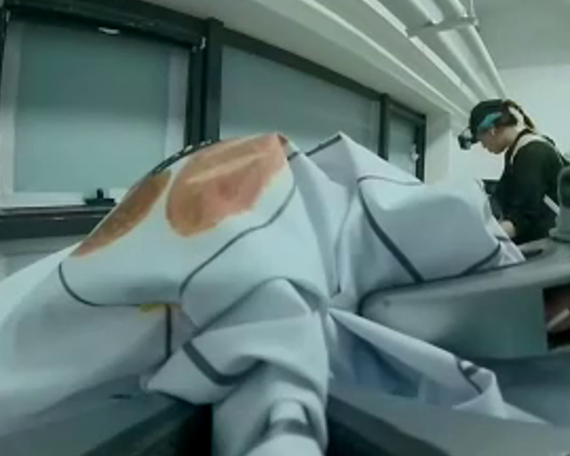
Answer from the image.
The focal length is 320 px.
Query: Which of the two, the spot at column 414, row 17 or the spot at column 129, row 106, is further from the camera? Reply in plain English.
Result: I'd go with the spot at column 414, row 17.
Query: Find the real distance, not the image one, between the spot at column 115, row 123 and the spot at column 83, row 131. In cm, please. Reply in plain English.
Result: That's roughly 13.0 cm.
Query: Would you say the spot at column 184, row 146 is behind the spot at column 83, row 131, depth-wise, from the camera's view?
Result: yes
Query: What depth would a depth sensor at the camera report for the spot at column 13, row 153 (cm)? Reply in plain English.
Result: It's 83.9 cm away.
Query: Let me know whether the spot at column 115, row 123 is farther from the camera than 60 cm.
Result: yes
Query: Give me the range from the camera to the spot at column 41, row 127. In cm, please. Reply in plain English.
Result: Looks like 89.2 cm.
